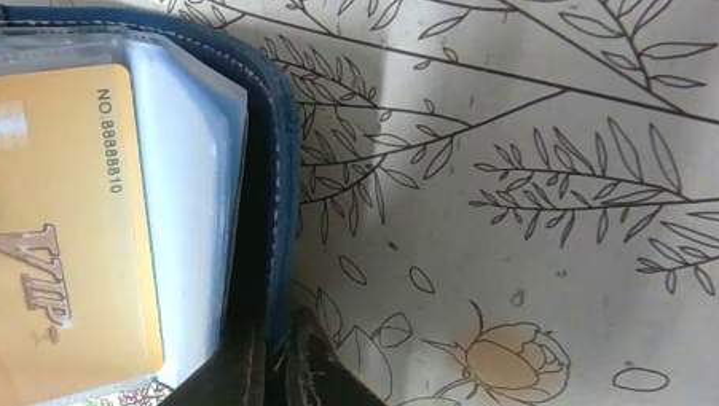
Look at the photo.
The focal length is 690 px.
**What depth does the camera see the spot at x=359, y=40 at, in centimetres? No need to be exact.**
Depth: 12 centimetres.

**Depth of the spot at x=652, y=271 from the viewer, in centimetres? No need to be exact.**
Approximately 11 centimetres.

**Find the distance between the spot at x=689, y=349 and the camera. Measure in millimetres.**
108 millimetres from the camera.

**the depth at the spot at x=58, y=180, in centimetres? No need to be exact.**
14 centimetres, roughly.

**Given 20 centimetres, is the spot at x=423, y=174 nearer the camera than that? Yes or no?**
yes

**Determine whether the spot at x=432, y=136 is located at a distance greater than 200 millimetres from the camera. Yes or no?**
no

